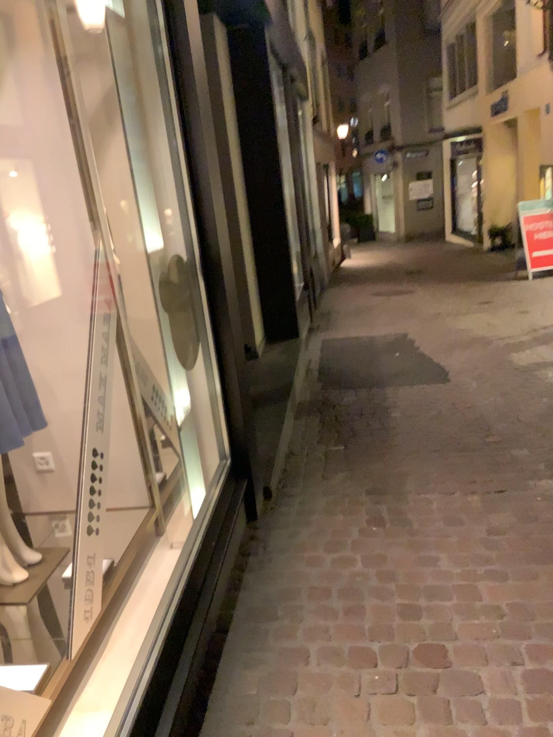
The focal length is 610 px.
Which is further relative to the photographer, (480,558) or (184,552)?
(480,558)

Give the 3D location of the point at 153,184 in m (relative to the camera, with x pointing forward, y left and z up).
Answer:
(2.36, 0.47, 0.68)

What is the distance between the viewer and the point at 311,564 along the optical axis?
2.37 m

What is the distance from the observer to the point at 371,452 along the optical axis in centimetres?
346

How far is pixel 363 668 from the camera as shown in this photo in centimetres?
181

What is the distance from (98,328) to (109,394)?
285mm

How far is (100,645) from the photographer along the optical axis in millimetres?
1979

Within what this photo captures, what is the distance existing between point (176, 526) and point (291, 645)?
100 centimetres

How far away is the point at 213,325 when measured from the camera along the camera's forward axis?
2518 mm

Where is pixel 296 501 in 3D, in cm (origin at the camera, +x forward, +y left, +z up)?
(292, -10, -67)

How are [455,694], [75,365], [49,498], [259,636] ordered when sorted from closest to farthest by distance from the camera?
[455,694]
[259,636]
[75,365]
[49,498]

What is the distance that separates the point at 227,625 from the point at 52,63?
2.14 m

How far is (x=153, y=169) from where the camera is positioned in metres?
2.34

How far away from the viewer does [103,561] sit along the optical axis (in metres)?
2.05

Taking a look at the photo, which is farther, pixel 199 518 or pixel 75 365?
pixel 75 365

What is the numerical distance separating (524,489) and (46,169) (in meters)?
2.48

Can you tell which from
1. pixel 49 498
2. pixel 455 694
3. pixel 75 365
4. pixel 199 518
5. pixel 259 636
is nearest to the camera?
pixel 455 694

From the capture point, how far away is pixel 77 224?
248 centimetres

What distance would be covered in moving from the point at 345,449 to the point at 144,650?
2.10 meters

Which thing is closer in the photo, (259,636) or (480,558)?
(259,636)

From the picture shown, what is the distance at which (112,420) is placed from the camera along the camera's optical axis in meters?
2.61

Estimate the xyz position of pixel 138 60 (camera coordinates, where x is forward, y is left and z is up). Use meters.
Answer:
(2.28, 0.51, 1.11)

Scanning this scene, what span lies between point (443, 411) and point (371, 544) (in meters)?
1.76
